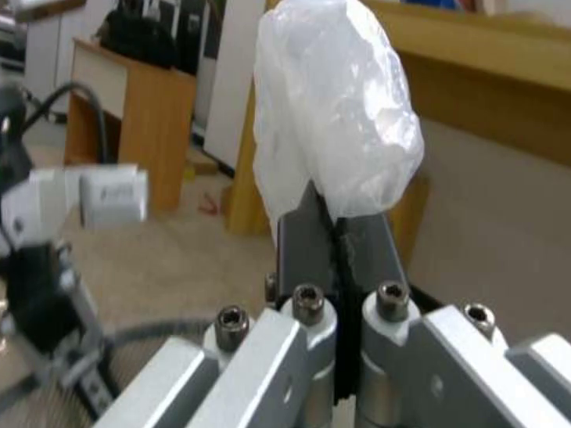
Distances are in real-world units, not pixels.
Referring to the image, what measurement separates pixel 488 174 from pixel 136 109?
1.275 metres

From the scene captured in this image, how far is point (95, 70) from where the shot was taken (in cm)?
146.2

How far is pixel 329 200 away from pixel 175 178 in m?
1.568

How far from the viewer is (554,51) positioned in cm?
87.5

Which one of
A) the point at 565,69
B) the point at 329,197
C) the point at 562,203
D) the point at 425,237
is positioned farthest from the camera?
the point at 425,237

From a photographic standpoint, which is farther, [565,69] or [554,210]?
[554,210]

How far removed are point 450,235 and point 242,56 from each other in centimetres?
150.6

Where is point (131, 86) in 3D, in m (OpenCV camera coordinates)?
(-0.553, -0.345, 1.376)

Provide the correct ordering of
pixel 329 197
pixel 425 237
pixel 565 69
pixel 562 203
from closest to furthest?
pixel 329 197
pixel 565 69
pixel 562 203
pixel 425 237

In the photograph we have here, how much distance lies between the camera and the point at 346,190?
0.129 m

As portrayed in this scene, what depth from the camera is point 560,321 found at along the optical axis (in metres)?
1.175

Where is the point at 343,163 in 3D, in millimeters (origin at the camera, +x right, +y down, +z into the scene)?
(20, -13, 128)

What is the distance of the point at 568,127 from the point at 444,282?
0.550 metres

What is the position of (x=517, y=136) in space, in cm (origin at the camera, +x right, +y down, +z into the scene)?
(75.3, -18.9, 122.0)

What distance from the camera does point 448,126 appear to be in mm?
1405

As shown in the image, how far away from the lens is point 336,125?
12.8 cm

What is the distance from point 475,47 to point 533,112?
31.2cm

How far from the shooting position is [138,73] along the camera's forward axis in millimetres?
1385

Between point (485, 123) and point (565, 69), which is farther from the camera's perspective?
point (485, 123)

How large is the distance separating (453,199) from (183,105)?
1095 millimetres

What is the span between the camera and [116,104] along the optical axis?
4.617 feet

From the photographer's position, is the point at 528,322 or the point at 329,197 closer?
the point at 329,197

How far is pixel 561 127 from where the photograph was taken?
1120mm
